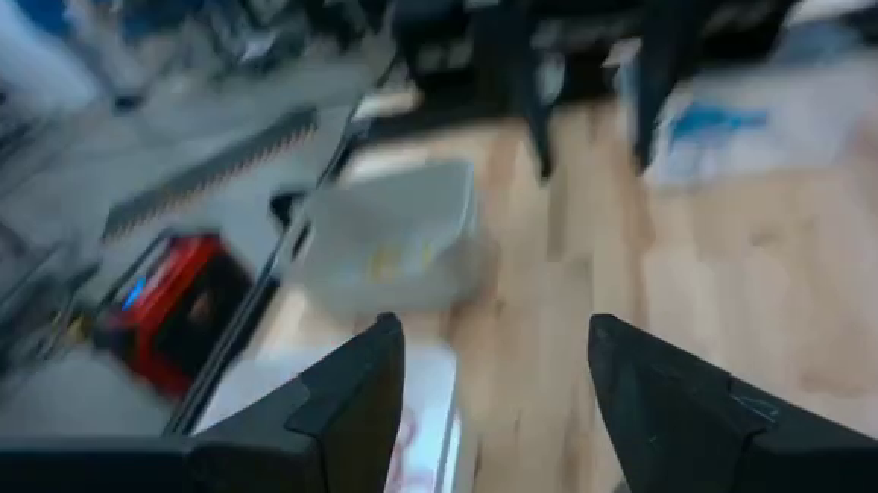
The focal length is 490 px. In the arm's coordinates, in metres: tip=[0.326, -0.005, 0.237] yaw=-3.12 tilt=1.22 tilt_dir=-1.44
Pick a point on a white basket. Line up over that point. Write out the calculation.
White basket: at (410, 275)
Where the gripper would land: below the image
Error right in the image ≈ -0.116 m
Error up in the image ≈ 0.259 m
Image right, in the arm's axes = (cos(yaw), sin(yaw)) = (cos(-3.12), sin(-3.12)) = (-1.000, -0.022)
Image up, in the arm's axes = (-sin(yaw), cos(yaw)) = (0.022, -1.000)
Move = error right × image right + error up × image up = -0.116 × (-1.000, -0.022) + 0.259 × (0.022, -1.000) = (0.122, -0.256) m
Goal = tip + move = (0.326, -0.005) + (0.122, -0.256) = (0.448, -0.261) m
Length of the move = √(0.122² + (-0.256)²) = 0.284 m
Already lined up (within 0.02 m)? 0.284 ≥ 0.02, so no
